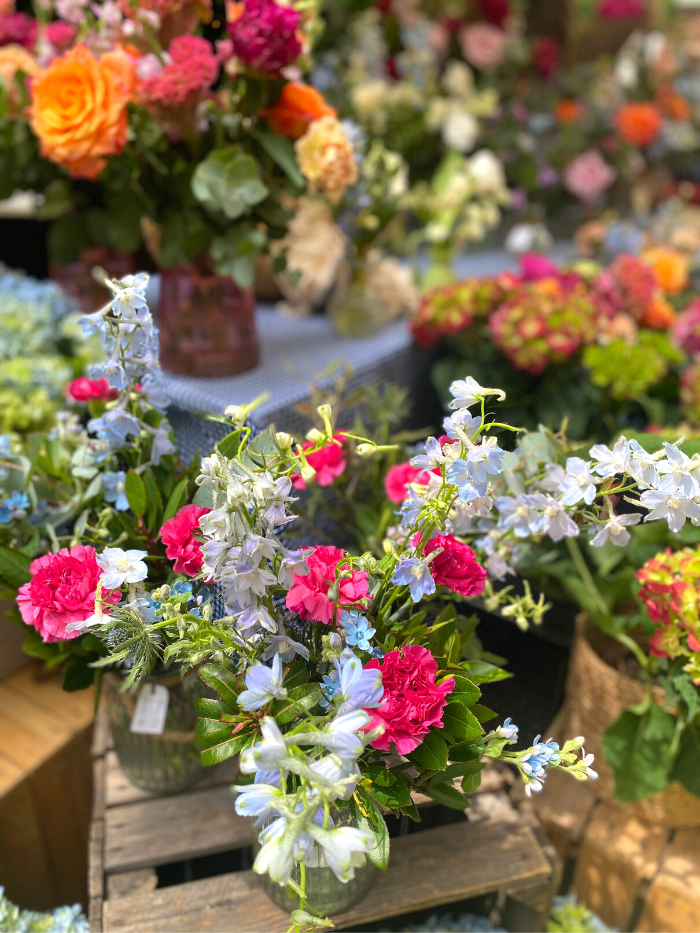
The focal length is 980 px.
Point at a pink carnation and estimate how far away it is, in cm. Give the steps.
Pixel: (408, 698)
Edge pixels: (399, 754), (417, 645)
Apparent span = √((417 - 399)² + (754 - 645)²) = 110 px
Actual span ≈ 6.6 cm
Distance = focal length × actual span / apparent span = 980 × 6.6 / 110 = 58.8 cm
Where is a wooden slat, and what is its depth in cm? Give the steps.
Pixel: (173, 829)
Edge pixels: (105, 842), (251, 820)
Apparent span = √((251 - 105)² + (842 - 820)²) = 148 px
Actual span ≈ 12.2 cm
Distance = focal length × actual span / apparent span = 980 × 12.2 / 148 = 80.8 cm
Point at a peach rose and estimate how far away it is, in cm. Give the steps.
Pixel: (83, 109)
Edge pixels: (68, 170), (107, 52)
Apparent span = √((107 - 68)² + (170 - 52)²) = 124 px
Actual span ≈ 9.9 cm
Distance = focal length × actual span / apparent span = 980 × 9.9 / 124 = 78.2 cm
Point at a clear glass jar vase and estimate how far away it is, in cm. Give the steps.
Pixel: (164, 747)
Edge pixels: (143, 679), (171, 793)
Apparent span = √((171 - 143)² + (793 - 679)²) = 117 px
Actual span ≈ 9.7 cm
Distance = focal length × actual span / apparent span = 980 × 9.7 / 117 = 81.2 cm
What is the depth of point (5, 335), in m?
0.990
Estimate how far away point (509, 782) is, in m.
0.843
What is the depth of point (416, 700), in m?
0.582
